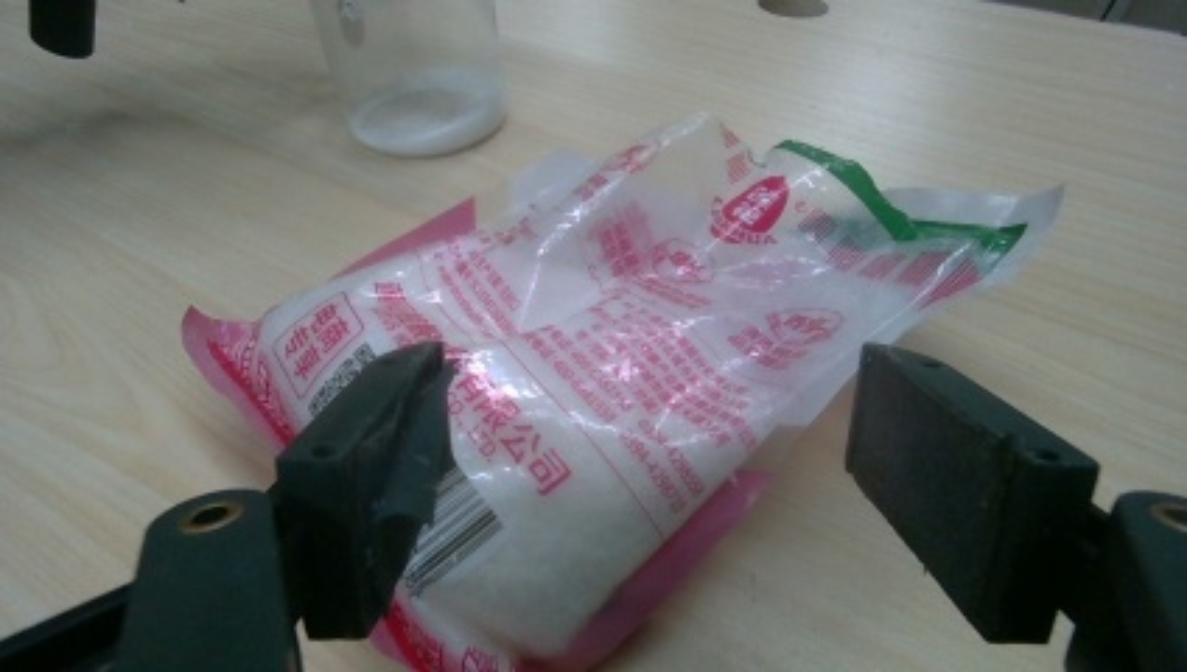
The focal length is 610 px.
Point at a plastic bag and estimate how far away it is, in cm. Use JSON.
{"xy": [653, 312], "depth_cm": 16.1}
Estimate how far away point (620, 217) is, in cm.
18.1
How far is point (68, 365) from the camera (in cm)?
20.5
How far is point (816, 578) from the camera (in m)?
0.156
